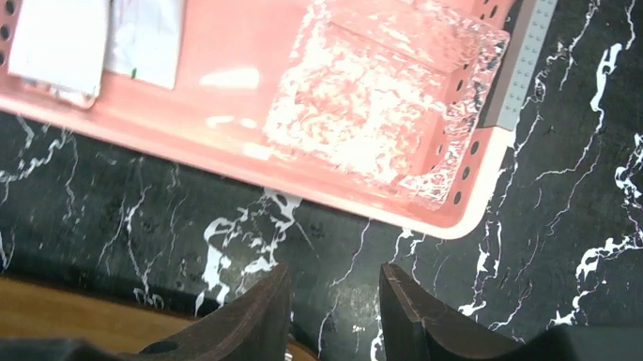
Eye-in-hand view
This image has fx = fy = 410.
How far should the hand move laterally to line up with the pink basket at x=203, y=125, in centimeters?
left 8.2
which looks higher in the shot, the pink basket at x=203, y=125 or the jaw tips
the pink basket at x=203, y=125
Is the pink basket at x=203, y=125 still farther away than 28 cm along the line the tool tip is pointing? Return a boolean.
false
